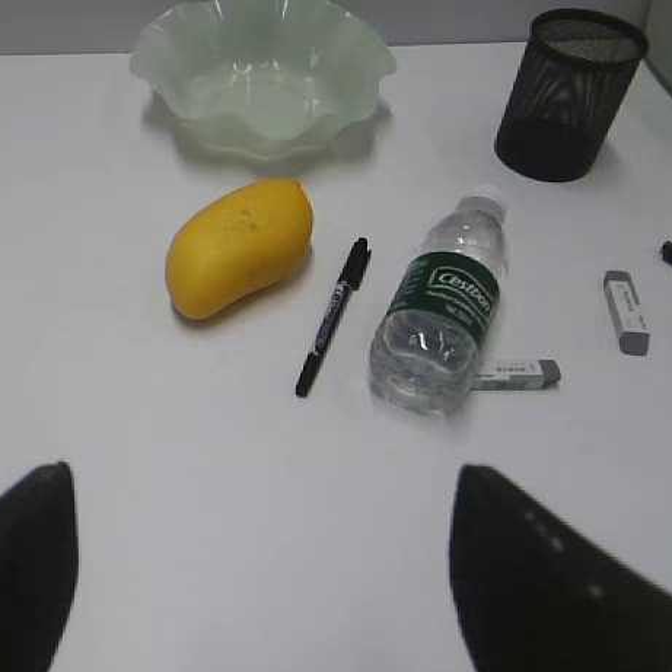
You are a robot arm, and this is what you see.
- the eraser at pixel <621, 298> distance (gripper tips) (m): 0.43
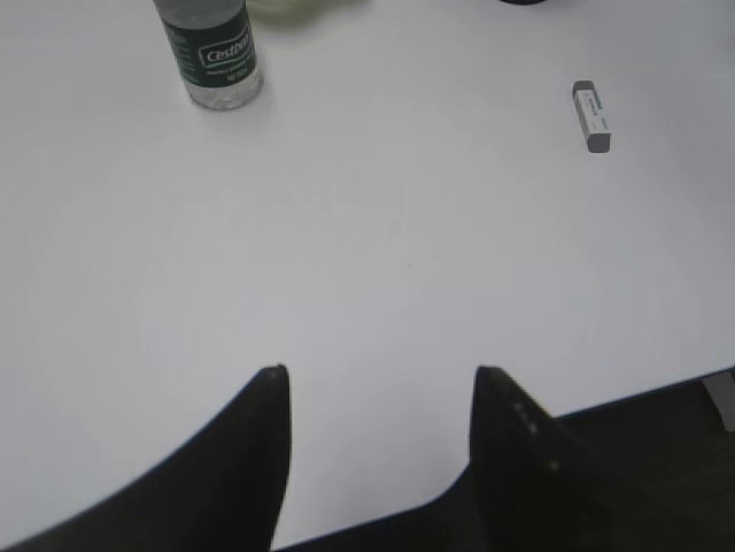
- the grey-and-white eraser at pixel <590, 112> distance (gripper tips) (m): 0.38
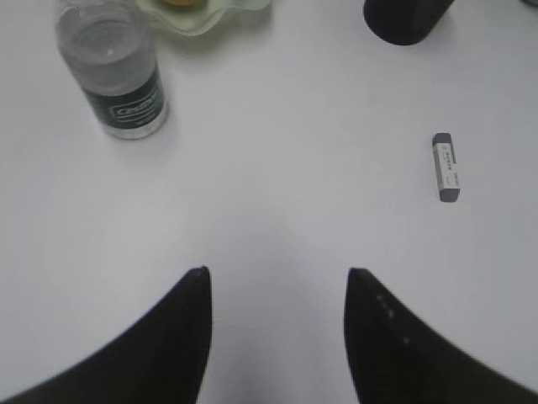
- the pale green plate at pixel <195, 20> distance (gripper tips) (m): 0.33
